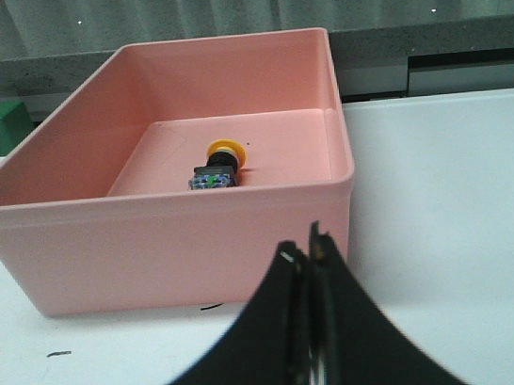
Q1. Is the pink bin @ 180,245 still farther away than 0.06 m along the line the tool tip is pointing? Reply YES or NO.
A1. YES

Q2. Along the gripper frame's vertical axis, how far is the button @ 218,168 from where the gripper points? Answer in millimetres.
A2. 91 mm down

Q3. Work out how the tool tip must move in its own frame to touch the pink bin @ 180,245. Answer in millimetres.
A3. 78 mm left / 87 mm down / 152 mm forward

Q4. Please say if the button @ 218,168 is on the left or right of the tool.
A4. Left

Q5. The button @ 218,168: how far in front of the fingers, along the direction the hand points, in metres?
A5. 0.282 m

